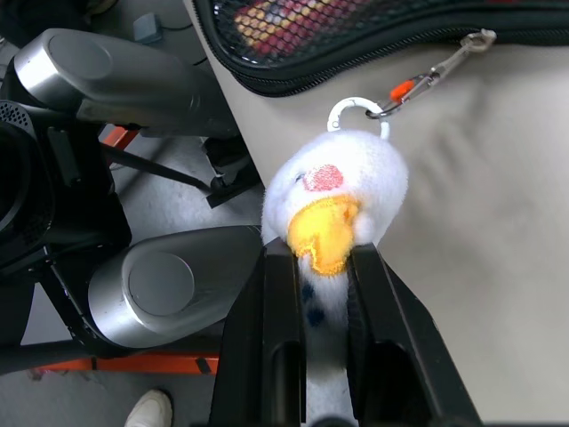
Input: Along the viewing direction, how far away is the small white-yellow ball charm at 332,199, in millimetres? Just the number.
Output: 80
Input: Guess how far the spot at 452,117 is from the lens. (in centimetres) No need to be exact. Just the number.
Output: 16
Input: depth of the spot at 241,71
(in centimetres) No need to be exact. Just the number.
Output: 16
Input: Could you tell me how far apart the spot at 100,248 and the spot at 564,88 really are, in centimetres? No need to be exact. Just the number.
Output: 33
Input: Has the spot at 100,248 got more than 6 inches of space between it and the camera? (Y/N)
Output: Y.
